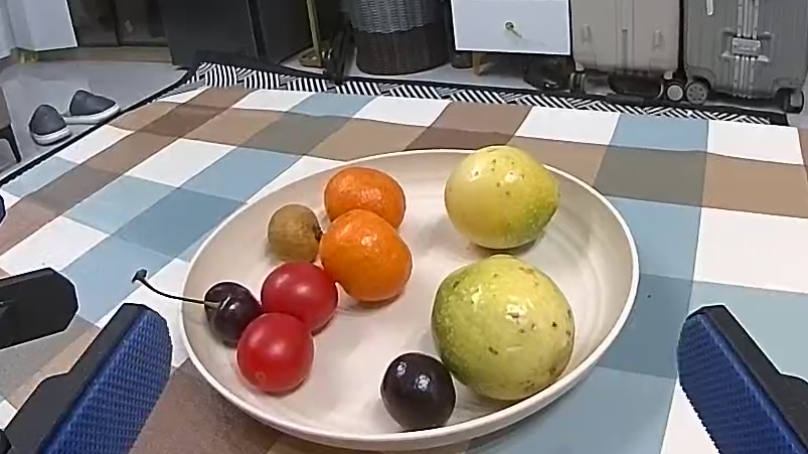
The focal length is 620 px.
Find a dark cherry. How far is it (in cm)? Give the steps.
Location: (419, 392)
Edge pixels: (380, 392), (455, 392)
Apparent size = 455 − 380 = 75 px
True size ≈ 2.7 cm
Distance from the camera = focal length × true size / apparent size = 620 × 2.7 / 75 = 22.3 cm
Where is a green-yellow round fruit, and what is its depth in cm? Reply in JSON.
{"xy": [502, 328], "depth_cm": 20.8}
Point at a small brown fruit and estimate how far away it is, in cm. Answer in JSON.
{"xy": [293, 233], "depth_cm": 31.4}
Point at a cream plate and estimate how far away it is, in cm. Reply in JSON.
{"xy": [608, 251], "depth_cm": 28.8}
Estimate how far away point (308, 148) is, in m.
0.477
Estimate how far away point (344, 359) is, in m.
0.262
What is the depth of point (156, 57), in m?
2.736
